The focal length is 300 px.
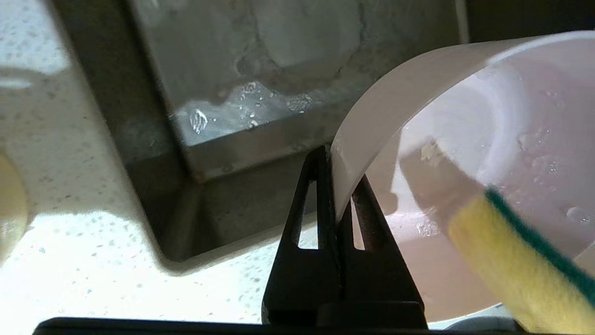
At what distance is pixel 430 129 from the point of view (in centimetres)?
15.8

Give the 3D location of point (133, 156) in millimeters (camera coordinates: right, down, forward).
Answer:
(-126, -12, 230)

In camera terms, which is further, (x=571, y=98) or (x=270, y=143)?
(x=270, y=143)

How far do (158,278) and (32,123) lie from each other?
5.15 inches

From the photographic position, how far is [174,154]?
0.374m

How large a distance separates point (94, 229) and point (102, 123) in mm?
73

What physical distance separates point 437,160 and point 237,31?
329 mm

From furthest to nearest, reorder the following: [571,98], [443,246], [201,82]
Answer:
[201,82] → [443,246] → [571,98]

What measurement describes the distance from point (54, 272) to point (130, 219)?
59 millimetres

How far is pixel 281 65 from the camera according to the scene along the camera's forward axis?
1.382 feet

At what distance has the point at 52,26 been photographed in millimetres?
183

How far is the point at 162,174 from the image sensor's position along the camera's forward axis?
29.5 centimetres

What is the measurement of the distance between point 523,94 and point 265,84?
1.092 feet

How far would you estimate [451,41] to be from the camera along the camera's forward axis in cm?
45.5

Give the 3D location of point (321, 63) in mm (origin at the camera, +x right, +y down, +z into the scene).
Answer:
(33, -156, 435)

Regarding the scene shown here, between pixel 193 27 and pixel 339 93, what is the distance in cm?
21.8

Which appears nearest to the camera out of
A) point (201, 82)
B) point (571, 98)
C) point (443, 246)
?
point (571, 98)

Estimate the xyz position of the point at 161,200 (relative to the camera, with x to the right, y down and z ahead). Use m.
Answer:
(-0.120, 0.025, 0.263)

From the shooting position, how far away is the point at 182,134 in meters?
0.402

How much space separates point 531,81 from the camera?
5.06 inches

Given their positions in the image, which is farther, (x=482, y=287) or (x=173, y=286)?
(x=173, y=286)

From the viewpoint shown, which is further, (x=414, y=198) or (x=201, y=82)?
(x=201, y=82)

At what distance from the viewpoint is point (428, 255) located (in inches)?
6.83
